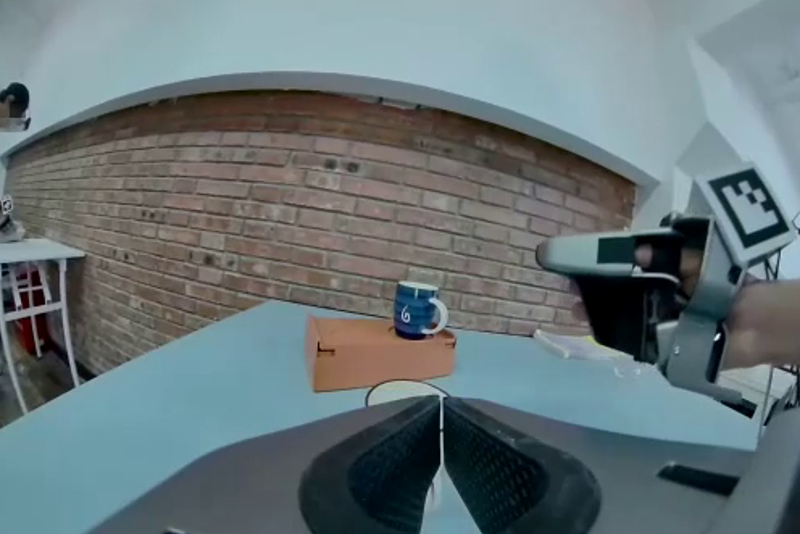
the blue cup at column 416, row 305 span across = 3.3 in
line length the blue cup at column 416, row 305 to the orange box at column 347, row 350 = 5.0 in
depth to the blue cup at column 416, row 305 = 15.3 in
